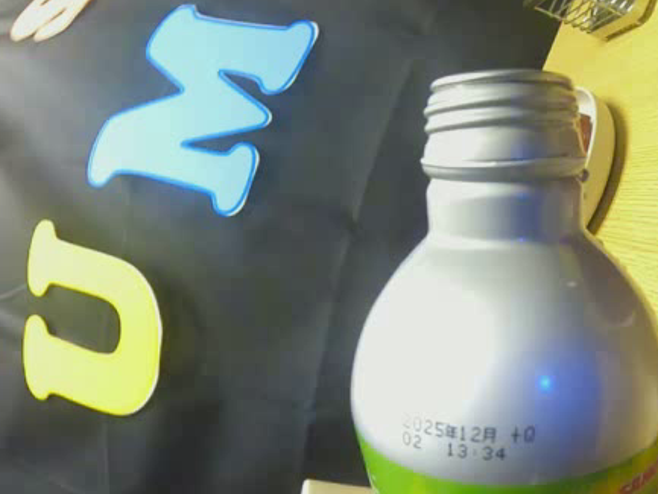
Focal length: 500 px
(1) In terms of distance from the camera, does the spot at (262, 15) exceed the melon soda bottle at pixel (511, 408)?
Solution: yes
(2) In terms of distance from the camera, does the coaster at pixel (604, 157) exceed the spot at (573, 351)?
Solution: yes
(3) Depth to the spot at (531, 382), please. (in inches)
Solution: 2.6 inches
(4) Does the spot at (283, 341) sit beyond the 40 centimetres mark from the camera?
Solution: yes
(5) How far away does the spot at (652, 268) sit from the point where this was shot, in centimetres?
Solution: 25.4 centimetres
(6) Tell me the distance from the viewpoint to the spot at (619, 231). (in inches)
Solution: 12.0 inches
